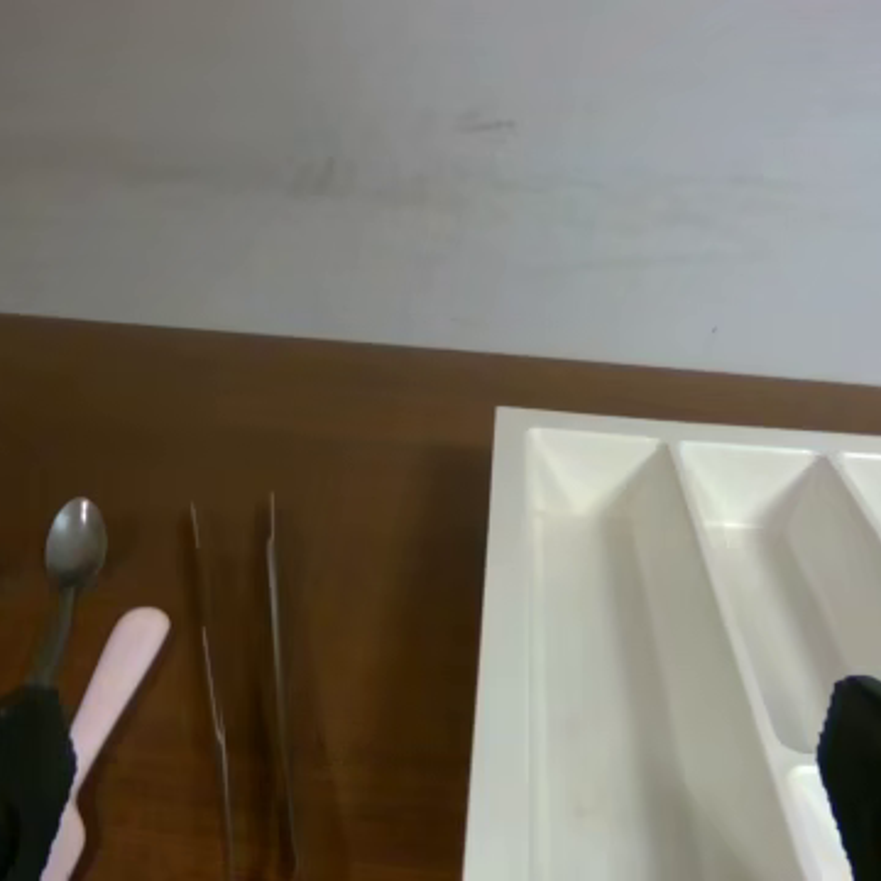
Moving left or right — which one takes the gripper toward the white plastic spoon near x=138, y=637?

left

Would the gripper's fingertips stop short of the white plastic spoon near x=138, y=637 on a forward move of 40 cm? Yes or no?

no

